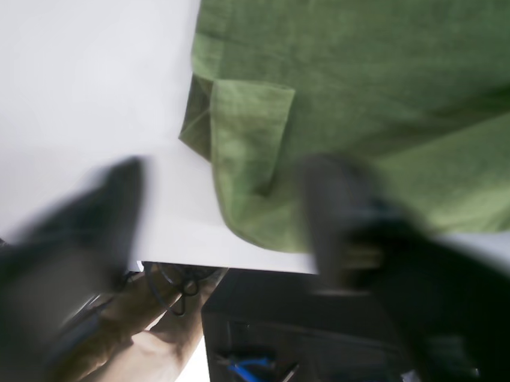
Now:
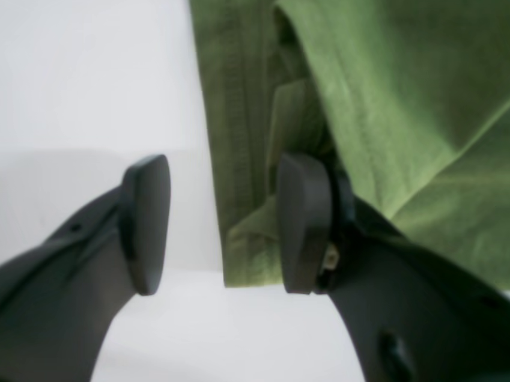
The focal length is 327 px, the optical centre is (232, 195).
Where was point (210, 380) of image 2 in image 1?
[257, 257]
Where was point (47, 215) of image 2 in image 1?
[139, 110]
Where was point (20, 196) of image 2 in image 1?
[121, 95]
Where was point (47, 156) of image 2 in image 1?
[142, 60]
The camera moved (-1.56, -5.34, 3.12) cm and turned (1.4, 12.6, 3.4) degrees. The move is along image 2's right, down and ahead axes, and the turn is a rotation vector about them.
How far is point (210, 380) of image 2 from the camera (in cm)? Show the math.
Match in image 1: (257, 257)
Lens distortion: small
Without the rotation = (257, 257) rotated by (-1.4, -12.6, -3.4) degrees = (189, 266)
Parallax in y = 266 - 380 = -114 px
Pixels from centre = 266 - 195 = 71 px
Depth = (focal length * move down - pixels from centre * move ahead) / parallax = (327 * (-5.34) - 71 * 3.12) / (-114) = (-1746.18 - 221.52) / (-114) = -1967.7 / (-114) = 17.3 cm
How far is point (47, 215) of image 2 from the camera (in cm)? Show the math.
Match in image 1: (139, 110)
Lens distortion: small
Without the rotation = (139, 110) rotated by (-1.4, -12.6, -3.4) degrees = (50, 119)
Parallax in y = 119 - 215 = -96 px
Pixels from centre = 119 - 195 = -76 px
Depth = (focal length * move down - pixels from centre * move ahead) / parallax = (327 * (-5.34) - (-76) * 3.12) / (-96) = (-1746.18 - (-237.12)) / (-96) = -1509.06 / (-96) = 15.7 cm
